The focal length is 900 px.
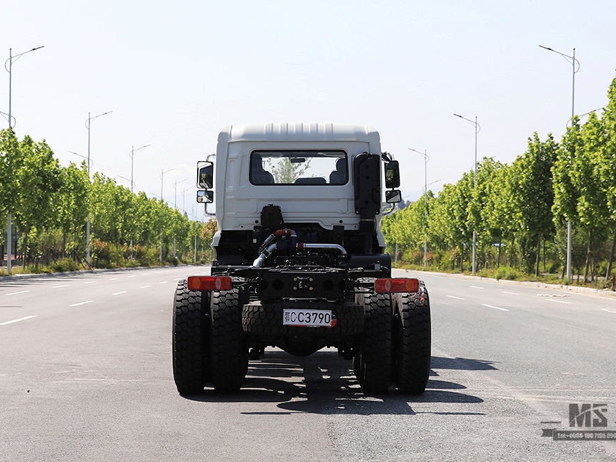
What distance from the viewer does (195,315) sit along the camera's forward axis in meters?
8.71

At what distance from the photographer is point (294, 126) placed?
11.1 metres

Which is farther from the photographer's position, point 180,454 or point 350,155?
point 350,155

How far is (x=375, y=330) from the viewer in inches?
338

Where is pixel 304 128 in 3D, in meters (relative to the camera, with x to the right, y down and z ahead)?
(-0.04, -1.25, 11.07)

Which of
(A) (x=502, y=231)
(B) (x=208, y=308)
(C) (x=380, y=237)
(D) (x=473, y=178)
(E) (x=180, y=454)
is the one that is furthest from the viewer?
(D) (x=473, y=178)

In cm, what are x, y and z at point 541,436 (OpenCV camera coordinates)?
(179, 157, 693)

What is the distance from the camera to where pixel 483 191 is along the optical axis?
66.4 m

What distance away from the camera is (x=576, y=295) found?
3421 cm

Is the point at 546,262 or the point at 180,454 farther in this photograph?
the point at 546,262

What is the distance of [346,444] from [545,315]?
15.5 metres

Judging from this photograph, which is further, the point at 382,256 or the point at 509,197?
the point at 509,197

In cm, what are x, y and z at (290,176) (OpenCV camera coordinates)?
(-22, -66, 1089)

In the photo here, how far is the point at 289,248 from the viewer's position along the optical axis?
10.0 m

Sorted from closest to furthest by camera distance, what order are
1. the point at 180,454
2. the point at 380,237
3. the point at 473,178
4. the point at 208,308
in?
the point at 180,454, the point at 208,308, the point at 380,237, the point at 473,178

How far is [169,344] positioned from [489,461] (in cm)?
835

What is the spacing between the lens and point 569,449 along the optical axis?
6509 millimetres

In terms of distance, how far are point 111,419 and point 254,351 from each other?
1.88m

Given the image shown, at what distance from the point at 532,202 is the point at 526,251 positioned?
4.62m

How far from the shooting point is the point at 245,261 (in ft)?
35.8

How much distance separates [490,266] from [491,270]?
11183 mm

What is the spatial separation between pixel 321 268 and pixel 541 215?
138 feet

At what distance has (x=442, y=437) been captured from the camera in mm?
6857
